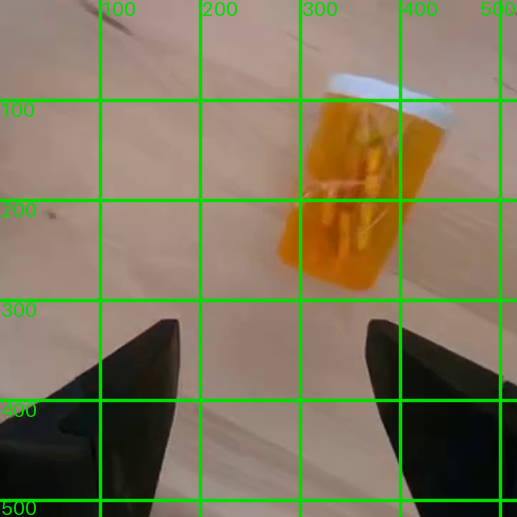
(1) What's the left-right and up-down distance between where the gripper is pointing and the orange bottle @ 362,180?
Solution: 3.1 centimeters right and 2.6 centimeters up
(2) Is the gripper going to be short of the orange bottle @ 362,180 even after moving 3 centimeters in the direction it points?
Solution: yep
